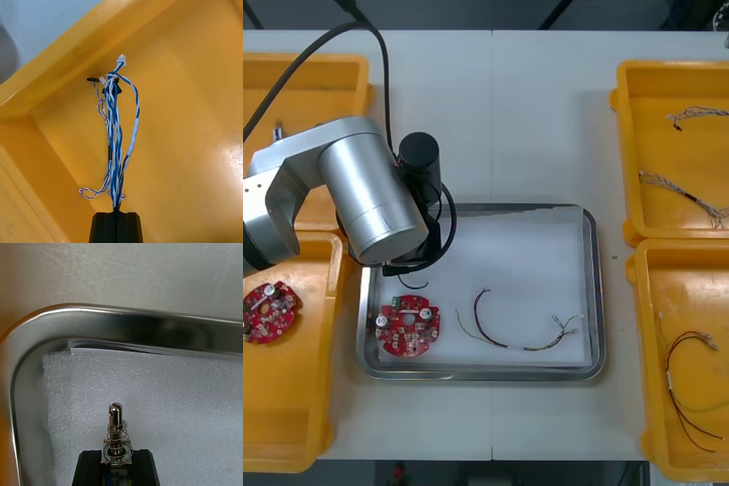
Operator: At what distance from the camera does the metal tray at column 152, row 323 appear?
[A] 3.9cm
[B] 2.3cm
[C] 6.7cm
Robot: [C] 6.7cm
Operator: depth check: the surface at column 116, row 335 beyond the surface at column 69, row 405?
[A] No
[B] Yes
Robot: [A] No
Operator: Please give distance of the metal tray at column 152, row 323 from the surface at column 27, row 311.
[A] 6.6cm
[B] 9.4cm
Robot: [A] 6.6cm
